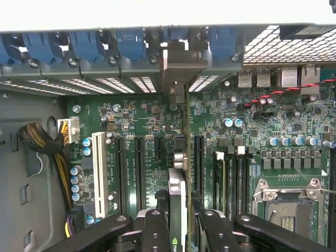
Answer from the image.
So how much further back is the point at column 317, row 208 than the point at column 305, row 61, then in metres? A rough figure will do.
0.05
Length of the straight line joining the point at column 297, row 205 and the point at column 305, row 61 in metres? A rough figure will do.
0.15
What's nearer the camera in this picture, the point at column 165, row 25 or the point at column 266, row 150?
point at column 165, row 25
